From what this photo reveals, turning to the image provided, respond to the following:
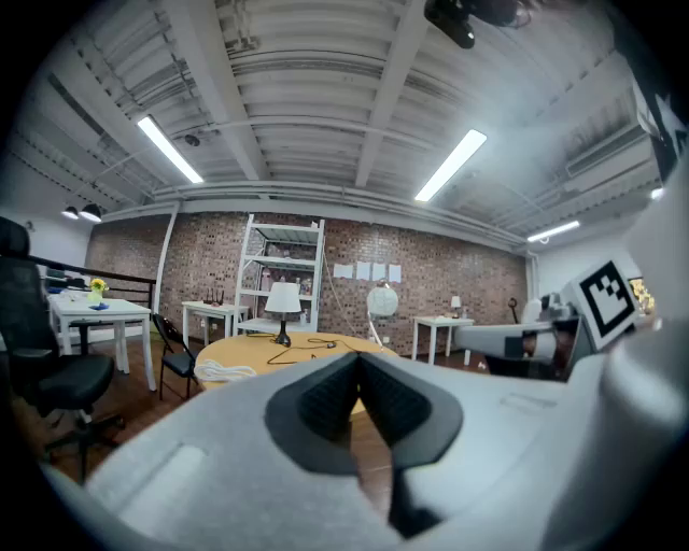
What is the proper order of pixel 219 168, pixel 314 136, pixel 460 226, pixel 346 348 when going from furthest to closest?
pixel 460 226 → pixel 219 168 → pixel 314 136 → pixel 346 348

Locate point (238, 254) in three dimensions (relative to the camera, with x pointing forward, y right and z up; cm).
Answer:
(219.6, -171.1, 29.1)

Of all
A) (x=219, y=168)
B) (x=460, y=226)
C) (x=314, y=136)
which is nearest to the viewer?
(x=314, y=136)

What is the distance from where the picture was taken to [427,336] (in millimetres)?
2464

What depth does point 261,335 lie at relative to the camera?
3.046 ft

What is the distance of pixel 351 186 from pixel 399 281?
1722 millimetres

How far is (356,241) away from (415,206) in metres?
1.054

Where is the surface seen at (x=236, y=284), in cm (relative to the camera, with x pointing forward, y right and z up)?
(213.6, -170.2, -17.2)

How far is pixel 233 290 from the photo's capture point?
2116 millimetres

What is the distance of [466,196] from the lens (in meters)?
2.074

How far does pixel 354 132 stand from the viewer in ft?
4.897

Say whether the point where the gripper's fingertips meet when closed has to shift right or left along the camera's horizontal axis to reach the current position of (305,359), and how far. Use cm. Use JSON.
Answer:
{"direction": "left", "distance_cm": 20.3}

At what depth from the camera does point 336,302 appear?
2343mm

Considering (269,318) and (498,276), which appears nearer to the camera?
(269,318)

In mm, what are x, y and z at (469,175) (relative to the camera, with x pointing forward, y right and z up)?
(1778, 1721, 1395)

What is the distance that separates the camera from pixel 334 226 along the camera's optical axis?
2.474m

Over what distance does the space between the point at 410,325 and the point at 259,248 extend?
2.679m

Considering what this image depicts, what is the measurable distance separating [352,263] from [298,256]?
815mm

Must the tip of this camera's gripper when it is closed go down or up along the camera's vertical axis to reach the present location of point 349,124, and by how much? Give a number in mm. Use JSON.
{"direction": "up", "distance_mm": 1362}

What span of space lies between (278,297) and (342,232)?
72.62 inches

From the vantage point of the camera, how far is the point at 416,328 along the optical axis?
2.420 metres

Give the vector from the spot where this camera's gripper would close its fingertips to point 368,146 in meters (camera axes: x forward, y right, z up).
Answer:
(1.303, 0.192, 1.365)

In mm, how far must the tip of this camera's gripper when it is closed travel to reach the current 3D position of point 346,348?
848

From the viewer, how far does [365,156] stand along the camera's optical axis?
5.107 ft

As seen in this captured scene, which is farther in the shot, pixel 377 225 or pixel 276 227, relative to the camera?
pixel 377 225

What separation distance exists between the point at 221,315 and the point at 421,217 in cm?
325.5

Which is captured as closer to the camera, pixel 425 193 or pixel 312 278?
pixel 425 193
